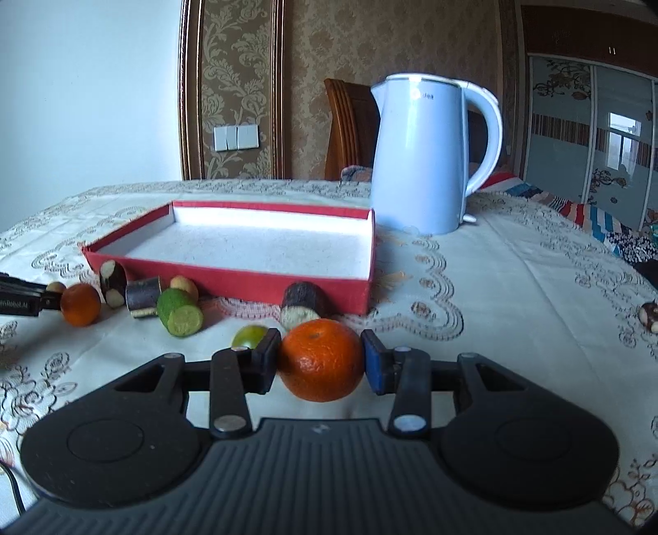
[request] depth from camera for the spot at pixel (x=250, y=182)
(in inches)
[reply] 28.4 in
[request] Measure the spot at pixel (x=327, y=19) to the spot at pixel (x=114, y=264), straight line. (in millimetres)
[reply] 1412 mm
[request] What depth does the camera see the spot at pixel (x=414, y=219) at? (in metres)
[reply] 0.422 m
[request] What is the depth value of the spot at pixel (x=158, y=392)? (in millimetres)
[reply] 65 mm
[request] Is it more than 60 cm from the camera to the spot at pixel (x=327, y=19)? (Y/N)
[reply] Y
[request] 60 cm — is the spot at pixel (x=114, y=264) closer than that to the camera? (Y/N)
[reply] Y
